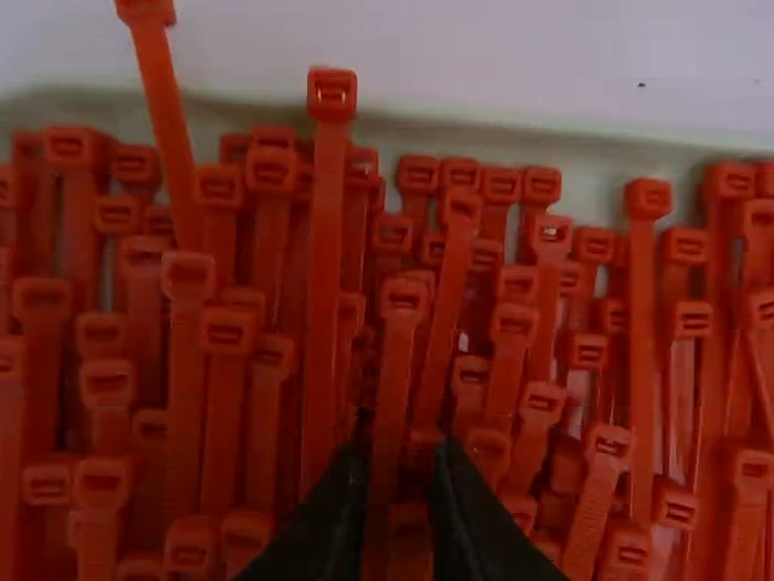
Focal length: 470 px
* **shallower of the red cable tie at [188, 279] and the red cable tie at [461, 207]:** red cable tie at [188, 279]
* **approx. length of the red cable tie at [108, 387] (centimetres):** 1.8
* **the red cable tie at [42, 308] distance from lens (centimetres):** 9.0
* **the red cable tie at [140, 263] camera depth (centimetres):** 9.4
